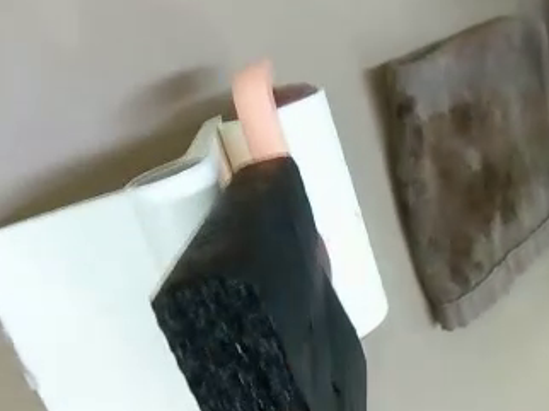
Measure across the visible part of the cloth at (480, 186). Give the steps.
Real size ≈ 16.9 cm
Edges: (457, 35), (497, 299)
Size in the image = √((497 − 457)² + (299 − 35)²) = 267 px
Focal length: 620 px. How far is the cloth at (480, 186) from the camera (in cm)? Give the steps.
Distance = focal length × real size ÷ size in the image = 620 × 16.9 ÷ 267 = 39.2 cm
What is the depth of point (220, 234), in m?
0.129
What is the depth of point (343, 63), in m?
0.314
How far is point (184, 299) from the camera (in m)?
0.108
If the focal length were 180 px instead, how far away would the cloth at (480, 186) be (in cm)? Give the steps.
Distance = focal length × real size ÷ size in the image = 180 × 16.9 ÷ 267 = 11.4 cm
